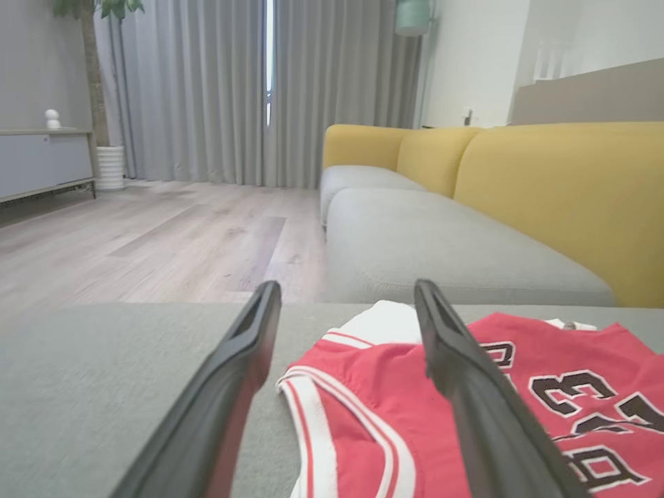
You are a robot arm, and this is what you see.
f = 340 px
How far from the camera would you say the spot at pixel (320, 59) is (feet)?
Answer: 10.9 ft, roughly.
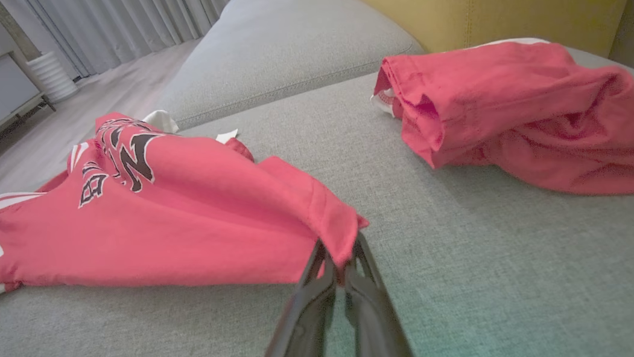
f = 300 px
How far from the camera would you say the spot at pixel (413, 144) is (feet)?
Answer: 0.6 ft, roughly.
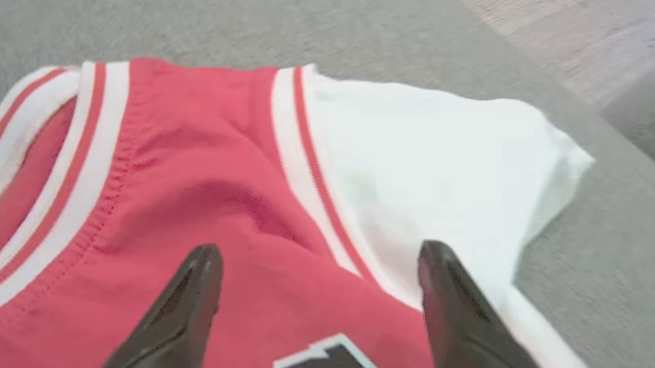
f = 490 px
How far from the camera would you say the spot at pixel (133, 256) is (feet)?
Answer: 0.5 ft, roughly.
